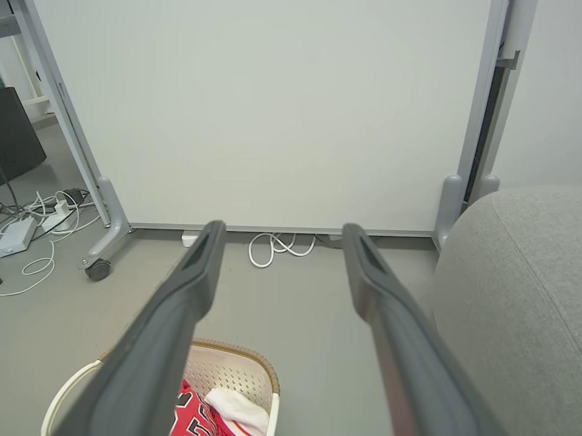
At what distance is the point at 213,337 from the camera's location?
651mm

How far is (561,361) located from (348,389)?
0.387m

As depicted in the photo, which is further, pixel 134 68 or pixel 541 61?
pixel 134 68

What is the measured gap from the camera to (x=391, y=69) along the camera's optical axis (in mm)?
593

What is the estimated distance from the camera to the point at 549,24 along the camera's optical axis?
0.506 meters

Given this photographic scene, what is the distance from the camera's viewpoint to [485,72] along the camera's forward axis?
1.871 ft

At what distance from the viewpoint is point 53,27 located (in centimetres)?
64.9

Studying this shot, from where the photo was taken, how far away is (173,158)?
78.8cm

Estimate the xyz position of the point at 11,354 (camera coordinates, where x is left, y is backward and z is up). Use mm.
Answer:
(654, -648, -320)

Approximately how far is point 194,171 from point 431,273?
0.682 meters

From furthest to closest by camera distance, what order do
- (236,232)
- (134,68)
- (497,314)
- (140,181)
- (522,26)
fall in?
(236,232), (140,181), (134,68), (522,26), (497,314)

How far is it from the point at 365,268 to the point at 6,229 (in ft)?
4.956

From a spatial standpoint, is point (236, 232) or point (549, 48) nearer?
point (549, 48)

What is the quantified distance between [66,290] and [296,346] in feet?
2.239

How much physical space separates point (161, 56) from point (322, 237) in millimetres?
637

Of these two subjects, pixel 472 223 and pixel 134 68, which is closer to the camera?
pixel 472 223

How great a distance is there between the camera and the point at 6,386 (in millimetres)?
582

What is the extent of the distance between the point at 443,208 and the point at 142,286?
81.7 cm

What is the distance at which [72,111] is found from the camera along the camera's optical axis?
762 millimetres

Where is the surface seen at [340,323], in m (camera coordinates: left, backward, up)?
(-0.108, -0.661, -0.235)

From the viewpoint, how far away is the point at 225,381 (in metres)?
0.492

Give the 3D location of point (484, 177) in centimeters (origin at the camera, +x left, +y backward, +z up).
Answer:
(-44.4, -67.9, 9.4)

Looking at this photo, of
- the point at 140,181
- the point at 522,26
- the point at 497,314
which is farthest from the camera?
the point at 140,181
